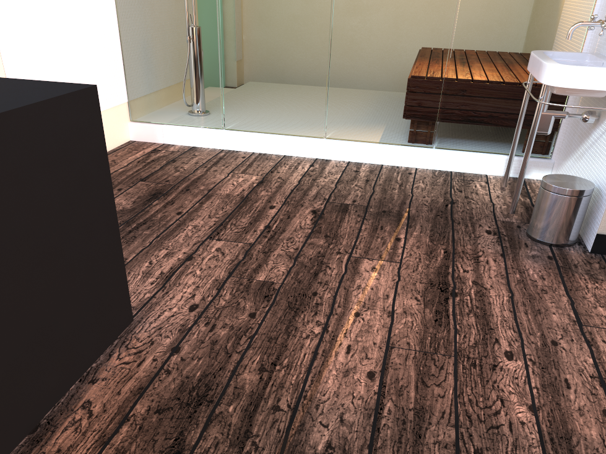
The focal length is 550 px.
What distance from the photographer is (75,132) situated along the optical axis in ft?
4.57

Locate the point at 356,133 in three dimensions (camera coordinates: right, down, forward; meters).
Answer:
(0.34, -0.59, 3.48)

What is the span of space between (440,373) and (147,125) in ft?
9.25

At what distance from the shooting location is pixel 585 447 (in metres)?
1.39

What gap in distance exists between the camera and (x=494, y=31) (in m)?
3.06

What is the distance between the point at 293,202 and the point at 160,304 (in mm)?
1106

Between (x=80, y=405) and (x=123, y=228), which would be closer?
(x=80, y=405)

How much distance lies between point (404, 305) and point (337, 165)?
64.5 inches

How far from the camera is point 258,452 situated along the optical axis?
4.41ft

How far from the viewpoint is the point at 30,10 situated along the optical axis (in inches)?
109

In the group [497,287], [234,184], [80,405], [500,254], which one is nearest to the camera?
[80,405]

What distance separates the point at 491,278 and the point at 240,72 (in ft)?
6.87

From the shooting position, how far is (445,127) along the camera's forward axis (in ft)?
11.0

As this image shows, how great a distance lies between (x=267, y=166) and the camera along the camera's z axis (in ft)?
11.1

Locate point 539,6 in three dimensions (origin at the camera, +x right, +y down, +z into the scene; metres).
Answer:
(1.26, -1.18, 2.97)

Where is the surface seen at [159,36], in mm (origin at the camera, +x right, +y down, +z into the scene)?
(-903, -1199, 3501)

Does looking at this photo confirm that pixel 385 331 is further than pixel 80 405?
Yes

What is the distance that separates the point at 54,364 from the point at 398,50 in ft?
8.41

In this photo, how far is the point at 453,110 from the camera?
3.29m

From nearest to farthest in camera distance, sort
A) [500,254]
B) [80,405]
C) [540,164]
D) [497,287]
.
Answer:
1. [80,405]
2. [497,287]
3. [500,254]
4. [540,164]

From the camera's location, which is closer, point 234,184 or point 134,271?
point 134,271

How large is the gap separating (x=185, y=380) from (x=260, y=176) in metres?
1.81

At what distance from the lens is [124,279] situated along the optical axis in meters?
1.73
